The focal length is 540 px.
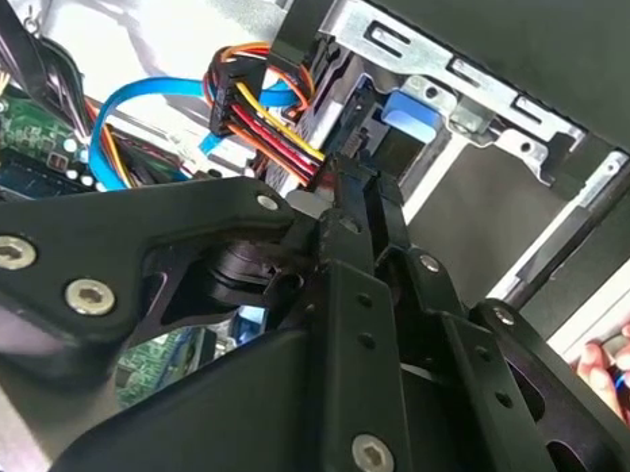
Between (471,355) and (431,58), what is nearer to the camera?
(471,355)

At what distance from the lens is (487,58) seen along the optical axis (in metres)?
0.137

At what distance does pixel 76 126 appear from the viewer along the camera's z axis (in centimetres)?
24.8

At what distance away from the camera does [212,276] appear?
11.4 cm

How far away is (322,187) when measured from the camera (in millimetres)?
154

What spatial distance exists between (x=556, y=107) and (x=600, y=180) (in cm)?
3.3

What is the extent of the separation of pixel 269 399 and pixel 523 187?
0.180 m

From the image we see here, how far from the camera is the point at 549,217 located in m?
0.174

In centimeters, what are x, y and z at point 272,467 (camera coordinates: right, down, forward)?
(-0.5, 2.9, 6.7)

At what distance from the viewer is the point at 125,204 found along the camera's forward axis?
0.092 m

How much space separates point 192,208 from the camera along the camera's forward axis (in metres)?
0.101

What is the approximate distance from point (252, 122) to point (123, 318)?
104 mm

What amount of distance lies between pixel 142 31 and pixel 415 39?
21.3 cm

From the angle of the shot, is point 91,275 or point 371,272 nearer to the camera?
point 91,275

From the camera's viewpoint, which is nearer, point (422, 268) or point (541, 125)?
point (422, 268)

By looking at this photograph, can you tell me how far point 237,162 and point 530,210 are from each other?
0.523 feet

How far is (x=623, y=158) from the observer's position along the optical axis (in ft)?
0.519

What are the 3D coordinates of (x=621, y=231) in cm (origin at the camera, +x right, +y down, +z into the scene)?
(9.6, -0.1, 16.5)

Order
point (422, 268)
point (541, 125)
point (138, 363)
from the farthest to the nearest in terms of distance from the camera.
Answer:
point (138, 363)
point (541, 125)
point (422, 268)

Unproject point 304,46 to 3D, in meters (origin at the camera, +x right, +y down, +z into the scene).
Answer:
(-0.003, -0.050, 0.140)

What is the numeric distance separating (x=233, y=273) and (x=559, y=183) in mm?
106

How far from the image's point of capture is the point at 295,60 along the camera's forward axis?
0.141m

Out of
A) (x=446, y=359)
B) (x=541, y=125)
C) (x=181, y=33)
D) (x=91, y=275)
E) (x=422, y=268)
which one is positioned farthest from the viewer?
(x=181, y=33)
